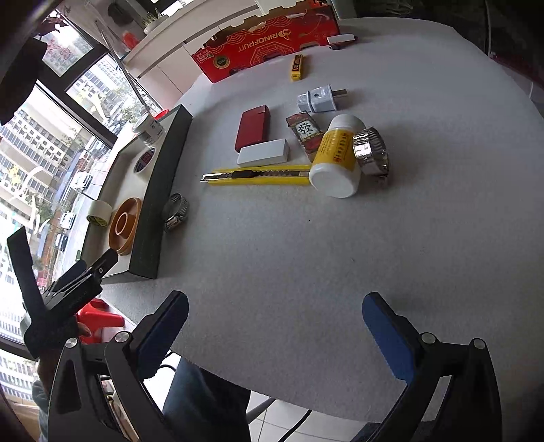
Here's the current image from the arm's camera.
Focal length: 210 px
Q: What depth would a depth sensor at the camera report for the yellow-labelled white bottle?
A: 12.3 cm
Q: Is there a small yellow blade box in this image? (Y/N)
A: Y
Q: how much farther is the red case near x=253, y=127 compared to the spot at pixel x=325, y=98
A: 3.3 cm
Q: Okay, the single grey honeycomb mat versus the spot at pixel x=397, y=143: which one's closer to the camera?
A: no single grey honeycomb mat in this image
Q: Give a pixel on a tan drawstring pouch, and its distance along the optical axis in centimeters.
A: not in frame
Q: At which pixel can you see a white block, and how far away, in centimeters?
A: x=263, y=156, 18.4 cm
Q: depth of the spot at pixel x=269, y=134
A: 21.0 cm
